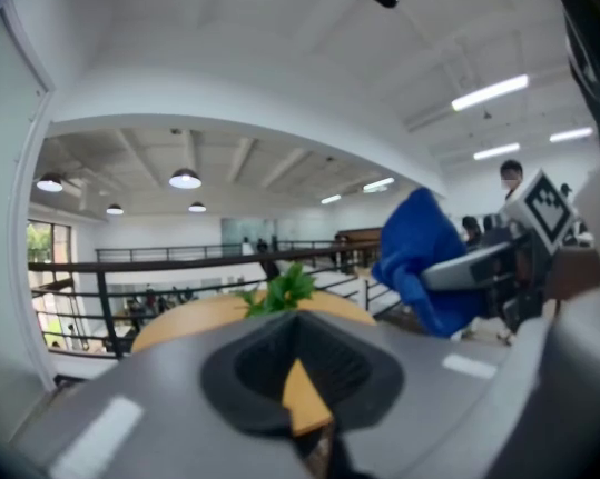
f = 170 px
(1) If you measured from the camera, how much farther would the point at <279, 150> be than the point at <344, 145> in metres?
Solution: 2.16m behind.
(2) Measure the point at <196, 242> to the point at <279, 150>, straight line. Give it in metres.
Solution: Close to 4.13m.
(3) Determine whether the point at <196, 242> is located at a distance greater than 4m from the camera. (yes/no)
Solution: Yes.
